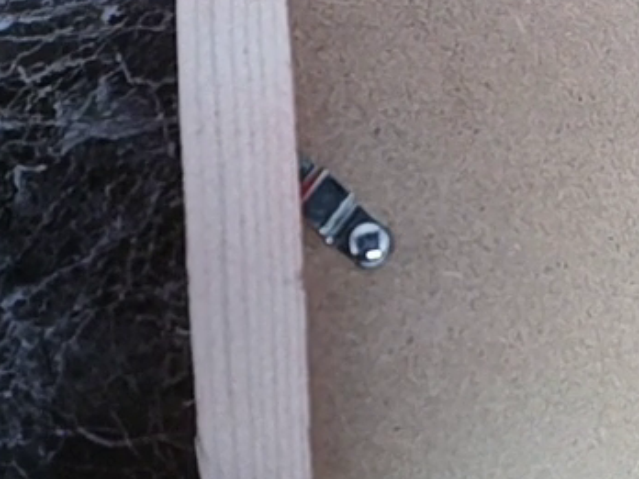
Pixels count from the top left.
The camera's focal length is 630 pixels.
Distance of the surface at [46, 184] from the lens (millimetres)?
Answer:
Around 96 millimetres
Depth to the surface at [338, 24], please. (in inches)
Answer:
Around 3.9 inches
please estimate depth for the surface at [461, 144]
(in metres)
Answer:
Around 0.102 metres
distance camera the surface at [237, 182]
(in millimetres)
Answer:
Around 87 millimetres
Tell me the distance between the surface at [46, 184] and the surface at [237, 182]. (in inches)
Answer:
Around 1.4 inches
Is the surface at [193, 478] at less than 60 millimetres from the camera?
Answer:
No
